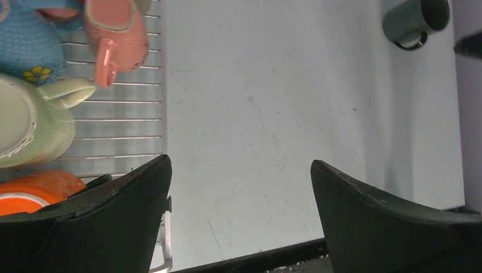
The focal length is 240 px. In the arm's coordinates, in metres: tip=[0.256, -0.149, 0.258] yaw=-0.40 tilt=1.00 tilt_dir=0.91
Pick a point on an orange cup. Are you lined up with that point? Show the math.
Orange cup: at (36, 190)
Going straight down, the gripper lands at: (182, 159)
Gap right in the picture ≈ -0.143 m
Gap up in the picture ≈ -0.024 m
Picture right, in the arm's axes = (cos(yaw), sin(yaw)) = (cos(-0.40), sin(-0.40)) = (0.921, -0.389)
Picture up, in the arm's axes = (-sin(yaw), cos(yaw)) = (0.389, 0.921)
Move = gap right × picture right + gap up × picture up = -0.143 × (0.921, -0.389) + (-0.024) × (0.389, 0.921) = (-0.141, 0.034) m
Target = tip + move = (0.256, -0.149) + (-0.141, 0.034) = (0.115, -0.115) m
Distance to move = √((-0.141)² + 0.034²) = 0.145 m
Lined up (within 0.02 m)? 0.145 ≥ 0.02, so no
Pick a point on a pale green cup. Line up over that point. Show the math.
Pale green cup: at (37, 124)
Going straight down, the gripper lands at: (182, 159)
Gap right in the picture ≈ -0.143 m
Gap up in the picture ≈ 0.034 m
Picture right, in the arm's axes = (cos(yaw), sin(yaw)) = (cos(-0.40), sin(-0.40)) = (0.921, -0.389)
Picture up, in the arm's axes = (-sin(yaw), cos(yaw)) = (0.389, 0.921)
Move = gap right × picture right + gap up × picture up = -0.143 × (0.921, -0.389) + 0.034 × (0.389, 0.921) = (-0.118, 0.087) m
Target = tip + move = (0.256, -0.149) + (-0.118, 0.087) = (0.138, -0.062) m
Distance to move = √((-0.118)² + 0.087²) = 0.147 m
Lined up before moving (within 0.02 m)? 0.147 ≥ 0.02, so no
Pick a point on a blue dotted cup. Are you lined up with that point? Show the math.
Blue dotted cup: at (32, 61)
Going straight down, the gripper lands at: (182, 159)
Gap right in the picture ≈ -0.158 m
Gap up in the picture ≈ 0.098 m
Picture right, in the arm's axes = (cos(yaw), sin(yaw)) = (cos(-0.40), sin(-0.40)) = (0.921, -0.389)
Picture up, in the arm's axes = (-sin(yaw), cos(yaw)) = (0.389, 0.921)
Move = gap right × picture right + gap up × picture up = -0.158 × (0.921, -0.389) + 0.098 × (0.389, 0.921) = (-0.107, 0.152) m
Target = tip + move = (0.256, -0.149) + (-0.107, 0.152) = (0.149, 0.003) m
Distance to move = √((-0.107)² + 0.152²) = 0.186 m
Lined up (within 0.02 m)? 0.186 ≥ 0.02, so no
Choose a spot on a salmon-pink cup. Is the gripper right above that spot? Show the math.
Salmon-pink cup: at (116, 32)
Going straight down, the gripper lands at: (182, 159)
Gap right in the picture ≈ -0.084 m
Gap up in the picture ≈ 0.126 m
Picture right, in the arm's axes = (cos(yaw), sin(yaw)) = (cos(-0.40), sin(-0.40)) = (0.921, -0.389)
Picture up, in the arm's axes = (-sin(yaw), cos(yaw)) = (0.389, 0.921)
Move = gap right × picture right + gap up × picture up = -0.084 × (0.921, -0.389) + 0.126 × (0.389, 0.921) = (-0.028, 0.149) m
Target = tip + move = (0.256, -0.149) + (-0.028, 0.149) = (0.228, 0.000) m
Distance to move = √((-0.028)² + 0.149²) = 0.152 m
Lined up (within 0.02 m)? 0.152 ≥ 0.02, so no
